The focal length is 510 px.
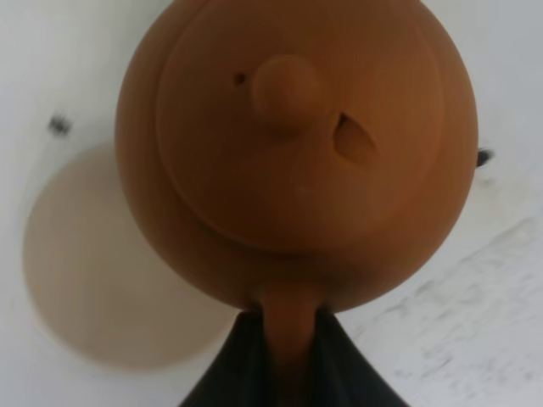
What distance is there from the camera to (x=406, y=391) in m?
0.231

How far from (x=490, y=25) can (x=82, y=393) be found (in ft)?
0.885

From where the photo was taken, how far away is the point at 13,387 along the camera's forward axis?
0.812 feet

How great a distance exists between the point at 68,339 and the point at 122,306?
30 mm

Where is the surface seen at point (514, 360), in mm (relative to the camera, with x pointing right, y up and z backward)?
(106, -71, -228)

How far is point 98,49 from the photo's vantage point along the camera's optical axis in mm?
295

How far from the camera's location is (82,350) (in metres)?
0.251

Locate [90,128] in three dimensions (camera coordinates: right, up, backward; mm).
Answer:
(-98, 38, -282)

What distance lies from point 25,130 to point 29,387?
13.7 centimetres

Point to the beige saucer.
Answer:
[93,271]

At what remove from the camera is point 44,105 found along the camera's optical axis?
29.2 centimetres

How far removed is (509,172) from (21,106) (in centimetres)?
26.0

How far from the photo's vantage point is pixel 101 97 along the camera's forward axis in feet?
0.940

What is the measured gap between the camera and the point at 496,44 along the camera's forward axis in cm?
26.2

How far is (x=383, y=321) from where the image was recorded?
9.35 inches
